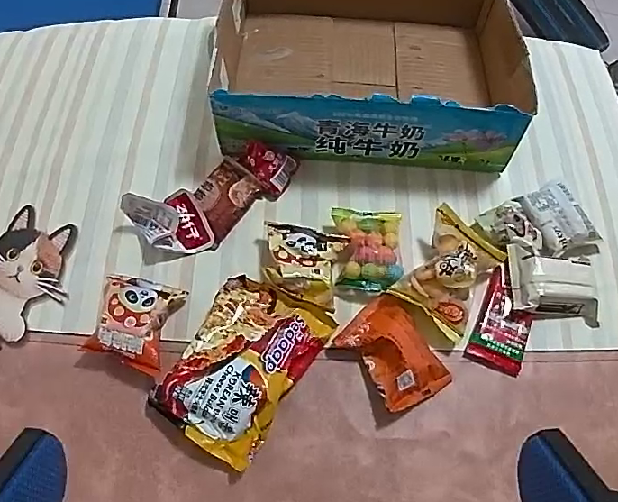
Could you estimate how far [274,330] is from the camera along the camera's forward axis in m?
0.49

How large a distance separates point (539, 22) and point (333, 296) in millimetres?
1519

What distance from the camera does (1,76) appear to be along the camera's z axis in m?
0.67

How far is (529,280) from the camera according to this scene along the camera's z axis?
52.2cm

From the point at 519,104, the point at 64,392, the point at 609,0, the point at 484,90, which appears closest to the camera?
the point at 64,392

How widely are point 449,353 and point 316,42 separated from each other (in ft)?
1.39

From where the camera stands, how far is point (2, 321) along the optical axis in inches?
20.28

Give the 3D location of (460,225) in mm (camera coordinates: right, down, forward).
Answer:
(152, -26, 539)

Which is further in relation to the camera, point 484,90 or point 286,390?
point 484,90

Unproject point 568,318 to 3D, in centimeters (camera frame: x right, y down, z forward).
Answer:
(27.6, 7.0, 54.0)

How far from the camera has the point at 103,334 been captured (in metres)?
0.48

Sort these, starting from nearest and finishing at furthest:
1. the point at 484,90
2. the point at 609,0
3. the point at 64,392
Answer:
1. the point at 64,392
2. the point at 484,90
3. the point at 609,0

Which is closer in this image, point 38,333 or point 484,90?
point 38,333

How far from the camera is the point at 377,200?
59.4cm

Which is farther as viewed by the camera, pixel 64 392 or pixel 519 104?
pixel 519 104

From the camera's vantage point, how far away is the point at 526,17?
1.64 meters

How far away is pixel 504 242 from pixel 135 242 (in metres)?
0.39

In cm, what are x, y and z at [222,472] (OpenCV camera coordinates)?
(-7.7, 19.9, 46.4)

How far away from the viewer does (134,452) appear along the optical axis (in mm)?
468

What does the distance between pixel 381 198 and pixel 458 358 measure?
190 mm

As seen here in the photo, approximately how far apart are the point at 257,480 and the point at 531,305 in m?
0.31

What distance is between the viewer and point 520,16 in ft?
5.85

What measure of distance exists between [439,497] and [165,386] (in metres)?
0.27
